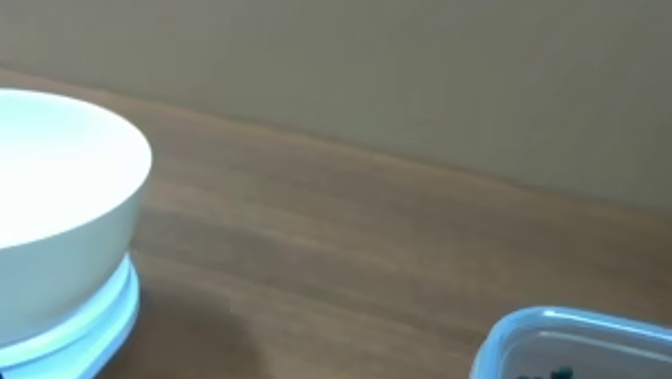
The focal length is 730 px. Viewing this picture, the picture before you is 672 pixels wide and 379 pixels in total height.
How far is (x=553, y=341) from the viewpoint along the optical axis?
1.090 ft

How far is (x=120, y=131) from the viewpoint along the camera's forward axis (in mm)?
377

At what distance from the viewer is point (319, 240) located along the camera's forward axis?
507 millimetres

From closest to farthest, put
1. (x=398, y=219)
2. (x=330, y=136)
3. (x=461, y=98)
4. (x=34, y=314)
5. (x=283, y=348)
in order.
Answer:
(x=34, y=314) → (x=283, y=348) → (x=398, y=219) → (x=461, y=98) → (x=330, y=136)

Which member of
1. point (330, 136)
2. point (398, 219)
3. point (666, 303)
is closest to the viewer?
point (666, 303)

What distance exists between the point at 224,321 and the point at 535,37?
1.082 feet

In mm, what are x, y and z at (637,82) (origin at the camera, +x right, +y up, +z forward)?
(237, 84, 561)

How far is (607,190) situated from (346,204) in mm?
226

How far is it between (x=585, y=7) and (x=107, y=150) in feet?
1.217

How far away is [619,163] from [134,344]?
1.335 feet

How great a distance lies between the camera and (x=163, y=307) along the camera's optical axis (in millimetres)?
424

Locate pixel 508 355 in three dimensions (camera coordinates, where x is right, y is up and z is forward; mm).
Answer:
(76, -72, 319)

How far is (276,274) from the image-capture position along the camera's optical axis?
18.33 inches

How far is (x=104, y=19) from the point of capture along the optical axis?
66.9cm

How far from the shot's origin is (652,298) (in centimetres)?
48.5

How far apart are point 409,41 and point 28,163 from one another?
318 millimetres

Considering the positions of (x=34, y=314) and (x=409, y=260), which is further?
(x=409, y=260)

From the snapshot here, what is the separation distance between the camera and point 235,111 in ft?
2.204

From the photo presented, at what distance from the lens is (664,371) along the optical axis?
12.86 inches

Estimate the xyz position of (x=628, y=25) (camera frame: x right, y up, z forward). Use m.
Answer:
(0.224, 0.125, 0.544)

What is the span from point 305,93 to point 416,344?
293mm

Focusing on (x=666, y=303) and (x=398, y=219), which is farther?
(x=398, y=219)

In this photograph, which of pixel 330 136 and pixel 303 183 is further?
pixel 330 136
